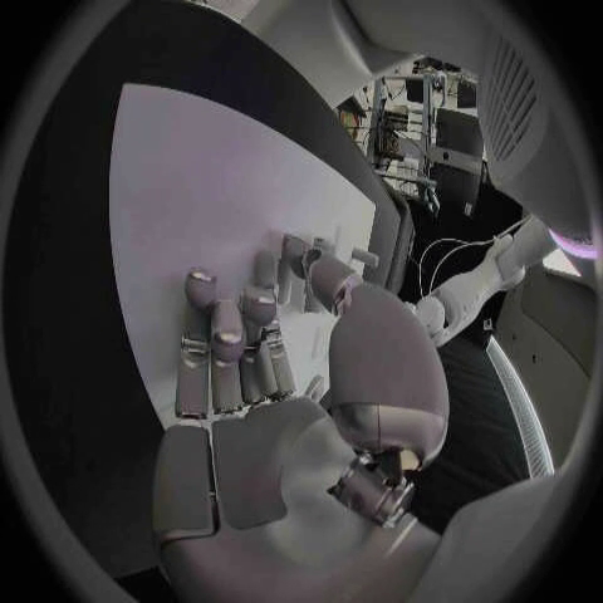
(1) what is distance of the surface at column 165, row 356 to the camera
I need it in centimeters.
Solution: Around 9.4 cm.
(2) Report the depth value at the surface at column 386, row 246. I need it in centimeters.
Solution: Around 48.9 cm.
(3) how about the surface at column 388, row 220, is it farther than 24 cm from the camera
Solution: Yes.
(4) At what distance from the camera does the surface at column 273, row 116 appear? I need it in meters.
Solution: Around 0.100 m.
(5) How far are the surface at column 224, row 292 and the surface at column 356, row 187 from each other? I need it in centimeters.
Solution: Around 22.1 cm.
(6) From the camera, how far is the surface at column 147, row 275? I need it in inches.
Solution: Around 2.9 in.
